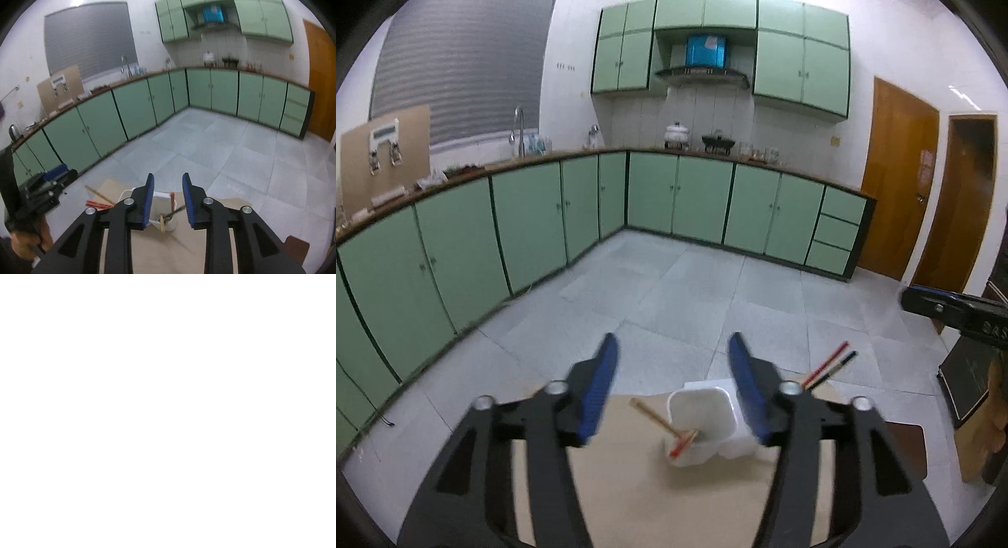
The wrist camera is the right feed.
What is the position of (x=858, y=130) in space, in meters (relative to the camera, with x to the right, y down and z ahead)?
(1.742, -1.369, 1.654)

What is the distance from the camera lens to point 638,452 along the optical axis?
1.000 ft

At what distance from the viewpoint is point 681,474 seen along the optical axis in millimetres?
280

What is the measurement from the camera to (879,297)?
1.75 metres

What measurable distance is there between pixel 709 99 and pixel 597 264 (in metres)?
1.86

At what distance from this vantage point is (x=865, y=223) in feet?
5.24

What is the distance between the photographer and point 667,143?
211.1cm

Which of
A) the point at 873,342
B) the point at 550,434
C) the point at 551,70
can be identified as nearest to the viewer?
the point at 550,434

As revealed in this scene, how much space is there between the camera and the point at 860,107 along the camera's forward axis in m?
1.54

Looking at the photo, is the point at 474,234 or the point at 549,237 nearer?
the point at 474,234

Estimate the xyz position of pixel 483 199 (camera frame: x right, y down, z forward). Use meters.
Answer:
(-0.909, -0.373, 0.953)

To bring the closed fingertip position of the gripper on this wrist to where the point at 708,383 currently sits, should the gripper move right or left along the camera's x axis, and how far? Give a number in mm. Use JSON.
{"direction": "right", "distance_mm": 42}

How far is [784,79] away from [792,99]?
7.26 inches

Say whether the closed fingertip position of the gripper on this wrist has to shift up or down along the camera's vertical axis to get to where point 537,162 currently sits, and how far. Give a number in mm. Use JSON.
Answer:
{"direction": "up", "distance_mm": 672}

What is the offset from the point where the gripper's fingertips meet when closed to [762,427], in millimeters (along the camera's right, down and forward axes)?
(26, 8, -69)

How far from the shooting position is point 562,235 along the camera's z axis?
157.3 cm

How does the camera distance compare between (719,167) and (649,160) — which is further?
(649,160)

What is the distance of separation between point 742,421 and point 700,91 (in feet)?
8.74

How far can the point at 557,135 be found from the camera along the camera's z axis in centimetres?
182.9

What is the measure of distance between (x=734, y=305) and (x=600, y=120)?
88.02 inches

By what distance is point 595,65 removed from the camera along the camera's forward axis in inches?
71.14

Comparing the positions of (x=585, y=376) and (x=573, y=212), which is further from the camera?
(x=573, y=212)

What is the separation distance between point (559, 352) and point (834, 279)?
2.12 metres

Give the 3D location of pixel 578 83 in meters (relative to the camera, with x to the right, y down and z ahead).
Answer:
(-0.877, -1.784, 1.781)

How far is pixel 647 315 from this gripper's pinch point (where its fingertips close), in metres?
1.25

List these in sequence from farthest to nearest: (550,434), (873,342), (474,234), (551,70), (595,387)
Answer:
(551,70) > (873,342) > (474,234) > (595,387) > (550,434)

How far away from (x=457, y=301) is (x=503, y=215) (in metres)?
0.50
